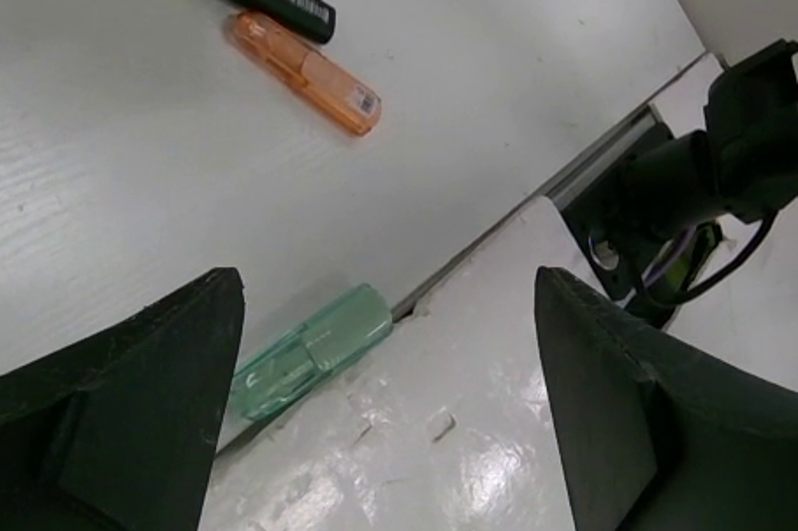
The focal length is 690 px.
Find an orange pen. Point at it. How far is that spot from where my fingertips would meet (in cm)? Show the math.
Where the fingertips would meet: pixel (383, 282), depth: about 14.9 cm
Orange pen: pixel (255, 34), depth: about 32.4 cm
Ahead = object depth - fingertip depth = 32.4 - 14.9 = 17.5 cm
Right of the fingertips: about -6.7 cm
Down from the fingertips: about -9.8 cm
Distance = sqrt(ahead^2 + right^2 + down^2) = sqrt(17.5^2 + (-6.7)^2 + (-9.8)^2) = 21.1 cm
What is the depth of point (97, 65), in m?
0.278
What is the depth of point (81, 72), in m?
0.272
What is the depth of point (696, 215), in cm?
46.2
